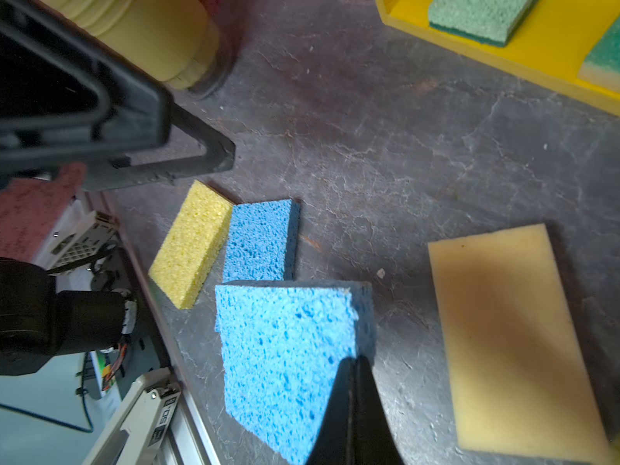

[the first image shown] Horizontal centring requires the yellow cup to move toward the right.
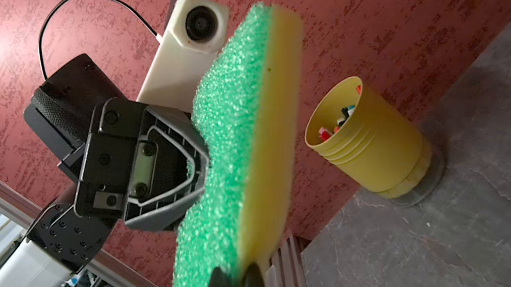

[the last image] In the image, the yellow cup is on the right.
